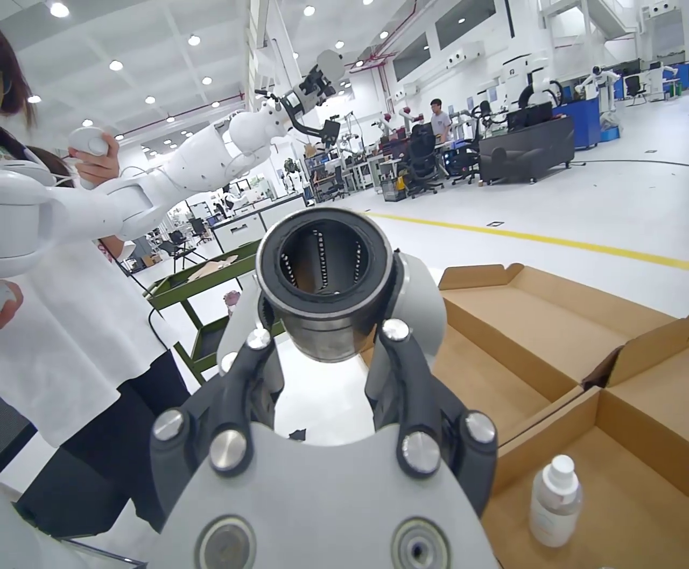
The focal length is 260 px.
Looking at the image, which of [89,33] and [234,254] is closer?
[234,254]

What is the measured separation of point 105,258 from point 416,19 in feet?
25.256

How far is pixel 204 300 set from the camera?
3.095 meters

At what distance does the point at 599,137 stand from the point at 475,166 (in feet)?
5.177

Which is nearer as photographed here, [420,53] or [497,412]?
[497,412]

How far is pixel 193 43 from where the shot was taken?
4.402 meters

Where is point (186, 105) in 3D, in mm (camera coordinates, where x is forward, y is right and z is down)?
(6116, -3593, -4127)

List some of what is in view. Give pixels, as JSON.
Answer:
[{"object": "dark metal cylinder", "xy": [325, 280]}]

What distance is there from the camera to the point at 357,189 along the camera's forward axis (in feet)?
20.062

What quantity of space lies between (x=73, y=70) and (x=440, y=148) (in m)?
6.314

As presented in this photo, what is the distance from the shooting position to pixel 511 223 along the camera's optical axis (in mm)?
2104

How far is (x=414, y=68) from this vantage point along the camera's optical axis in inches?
242.61

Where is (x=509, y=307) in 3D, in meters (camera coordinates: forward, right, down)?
(0.474, 0.335, 0.065)

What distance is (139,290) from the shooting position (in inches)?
28.20

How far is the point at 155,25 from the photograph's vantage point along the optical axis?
367.8cm

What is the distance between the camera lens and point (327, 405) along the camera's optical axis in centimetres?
48.5

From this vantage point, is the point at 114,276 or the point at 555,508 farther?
the point at 114,276

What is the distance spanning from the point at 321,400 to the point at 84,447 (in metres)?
0.496
